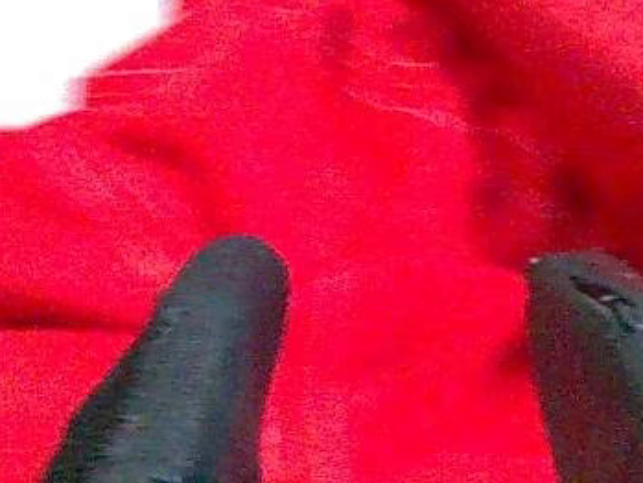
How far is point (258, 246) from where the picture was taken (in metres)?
0.093

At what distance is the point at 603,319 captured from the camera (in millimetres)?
74

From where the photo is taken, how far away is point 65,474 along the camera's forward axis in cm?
6.2

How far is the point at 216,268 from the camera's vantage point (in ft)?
0.279

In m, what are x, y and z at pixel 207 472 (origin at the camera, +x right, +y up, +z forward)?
(-0.009, -0.019, 0.061)

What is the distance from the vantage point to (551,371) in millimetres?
89

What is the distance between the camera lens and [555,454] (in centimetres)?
8.9

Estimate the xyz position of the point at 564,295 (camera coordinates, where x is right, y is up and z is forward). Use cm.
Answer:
(2.7, -0.6, 8.4)

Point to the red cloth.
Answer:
(481, 52)

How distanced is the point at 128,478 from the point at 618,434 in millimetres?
43

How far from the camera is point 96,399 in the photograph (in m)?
0.067

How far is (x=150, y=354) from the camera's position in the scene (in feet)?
0.229
